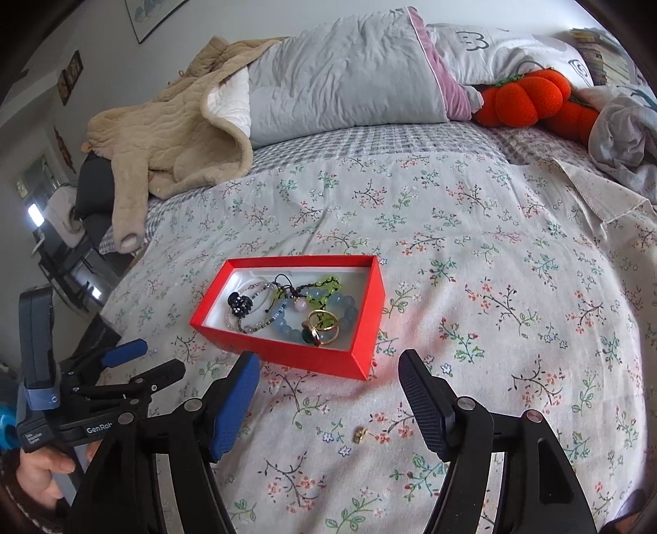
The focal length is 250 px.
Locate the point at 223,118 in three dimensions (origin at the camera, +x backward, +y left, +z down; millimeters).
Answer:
(-503, 276, -443)

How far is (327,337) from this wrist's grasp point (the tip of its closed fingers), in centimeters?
6.2

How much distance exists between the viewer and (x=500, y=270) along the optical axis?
22.4 cm

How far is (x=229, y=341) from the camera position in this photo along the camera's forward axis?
22.8 cm

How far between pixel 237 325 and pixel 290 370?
0.225 feet

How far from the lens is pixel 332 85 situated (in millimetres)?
510

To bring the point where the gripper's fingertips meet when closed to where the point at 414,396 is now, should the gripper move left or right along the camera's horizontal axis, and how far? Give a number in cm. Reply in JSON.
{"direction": "right", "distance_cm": 3.3}

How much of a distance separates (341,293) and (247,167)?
443 mm

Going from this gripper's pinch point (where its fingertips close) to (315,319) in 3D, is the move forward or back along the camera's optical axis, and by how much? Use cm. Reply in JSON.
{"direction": "forward", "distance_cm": 8.3}

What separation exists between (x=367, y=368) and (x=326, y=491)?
0.108 m

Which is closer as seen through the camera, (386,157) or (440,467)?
(440,467)

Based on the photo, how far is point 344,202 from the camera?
40.1 centimetres

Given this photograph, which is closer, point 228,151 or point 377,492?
point 377,492

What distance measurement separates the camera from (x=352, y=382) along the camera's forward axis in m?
0.203

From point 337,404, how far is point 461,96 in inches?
28.16

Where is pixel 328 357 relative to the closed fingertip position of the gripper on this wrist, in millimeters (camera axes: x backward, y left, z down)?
(-50, 2, 12)

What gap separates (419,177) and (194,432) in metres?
0.413

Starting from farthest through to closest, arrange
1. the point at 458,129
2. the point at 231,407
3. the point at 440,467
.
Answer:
the point at 458,129
the point at 440,467
the point at 231,407

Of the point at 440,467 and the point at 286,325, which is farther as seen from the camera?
the point at 286,325

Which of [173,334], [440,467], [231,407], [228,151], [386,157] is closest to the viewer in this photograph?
[231,407]

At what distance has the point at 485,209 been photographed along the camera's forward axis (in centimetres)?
30.3

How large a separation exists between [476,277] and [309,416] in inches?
8.22

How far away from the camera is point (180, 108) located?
0.681m

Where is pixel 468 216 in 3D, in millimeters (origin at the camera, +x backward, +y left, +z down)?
(-310, -196, -103)

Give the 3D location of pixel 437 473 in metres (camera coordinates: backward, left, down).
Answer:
(-0.135, -0.078, 0.132)

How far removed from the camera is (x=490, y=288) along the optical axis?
0.218m

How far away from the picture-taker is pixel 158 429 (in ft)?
0.202
